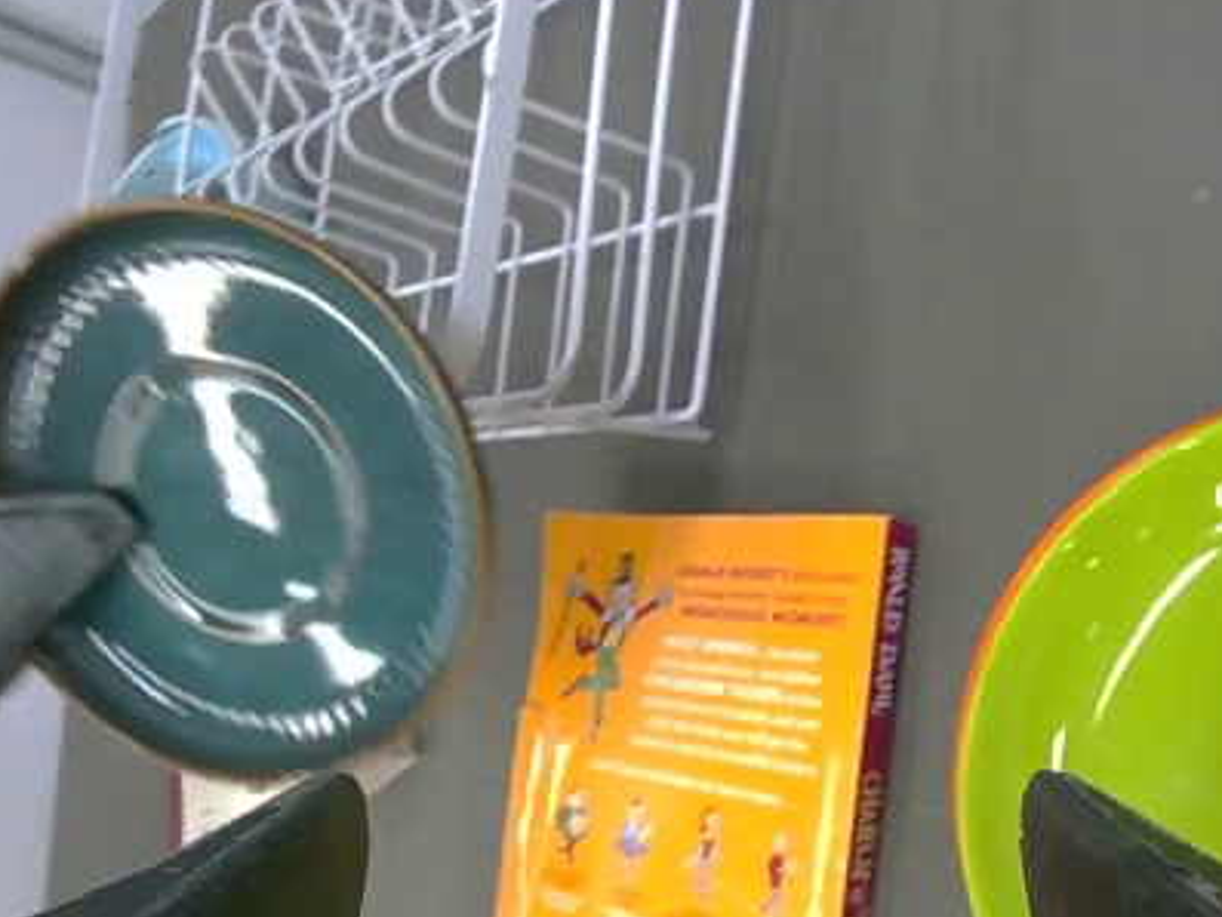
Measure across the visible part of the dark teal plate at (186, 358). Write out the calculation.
Physical span ≈ 13.5 cm
Edges: (103, 209), (348, 756)
Span in pixels = √((348 - 103)² + (756 - 209)²) = 599 px
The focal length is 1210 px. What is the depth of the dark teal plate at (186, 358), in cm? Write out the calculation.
Depth = focal length · physical span / span in pixels = 1210 · 13.5 / 599 = 27.3 cm
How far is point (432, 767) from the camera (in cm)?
46.8
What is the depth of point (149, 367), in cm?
28.8
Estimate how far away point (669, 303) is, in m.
0.40
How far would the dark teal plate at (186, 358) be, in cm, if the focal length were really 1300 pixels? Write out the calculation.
Depth = focal length · physical span / span in pixels = 1300 · 13.5 / 599 = 29.3 cm
